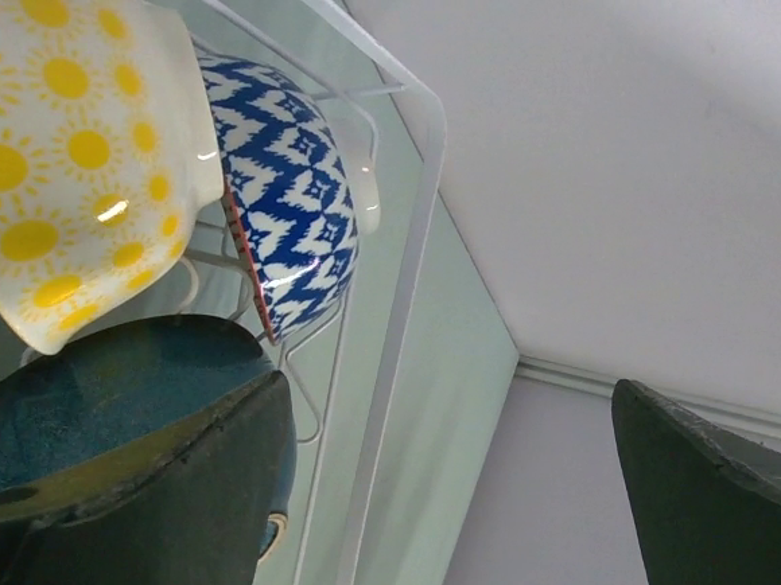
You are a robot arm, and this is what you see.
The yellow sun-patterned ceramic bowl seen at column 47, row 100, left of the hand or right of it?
Left
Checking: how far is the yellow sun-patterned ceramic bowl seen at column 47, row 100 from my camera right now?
4.6 inches
